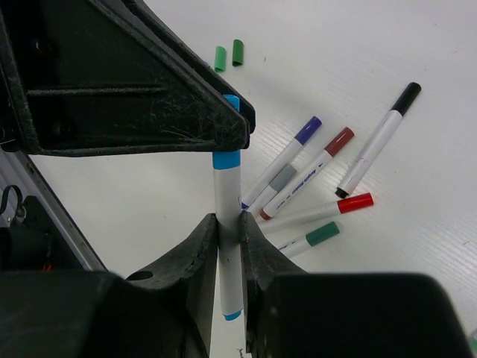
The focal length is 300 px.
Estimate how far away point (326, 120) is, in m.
0.296
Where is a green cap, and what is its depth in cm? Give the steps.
Pixel: (330, 230)
Edges: (308, 241), (337, 226)
Apparent size = √((337 - 308)² + (241 - 226)²) = 33 px
Physical size ≈ 3.0 cm
Distance from the camera = focal length × physical size / apparent size = 300 × 3.0 / 33 = 27.3 cm
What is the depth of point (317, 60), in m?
0.311
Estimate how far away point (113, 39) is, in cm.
10.4
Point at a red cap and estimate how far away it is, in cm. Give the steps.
Pixel: (363, 201)
Edges: (338, 208), (372, 198)
Apparent size = √((372 - 338)² + (208 - 198)²) = 35 px
Physical size ≈ 3.0 cm
Distance from the camera = focal length × physical size / apparent size = 300 × 3.0 / 35 = 25.7 cm
